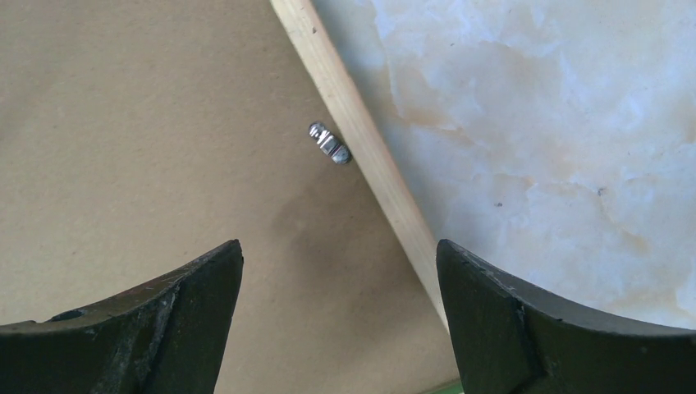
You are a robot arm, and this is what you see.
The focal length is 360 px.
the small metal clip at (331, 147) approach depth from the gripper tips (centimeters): 4.6
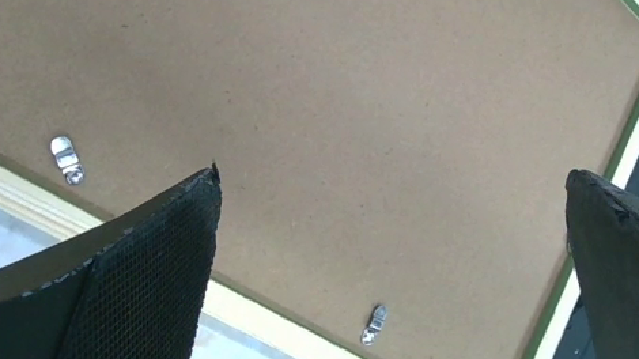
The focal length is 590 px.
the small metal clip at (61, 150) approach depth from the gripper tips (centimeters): 7.3
